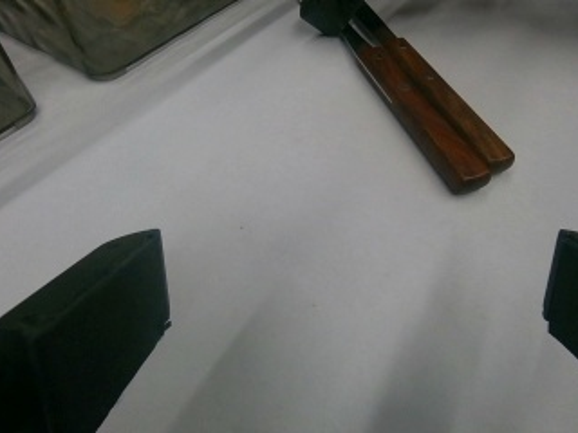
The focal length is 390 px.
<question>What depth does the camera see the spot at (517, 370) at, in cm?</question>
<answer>12</answer>
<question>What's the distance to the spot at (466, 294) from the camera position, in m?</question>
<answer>0.14</answer>
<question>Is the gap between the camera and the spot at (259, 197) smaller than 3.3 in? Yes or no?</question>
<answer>no</answer>
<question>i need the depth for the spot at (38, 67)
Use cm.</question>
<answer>20</answer>
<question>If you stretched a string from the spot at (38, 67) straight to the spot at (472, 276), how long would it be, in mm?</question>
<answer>222</answer>
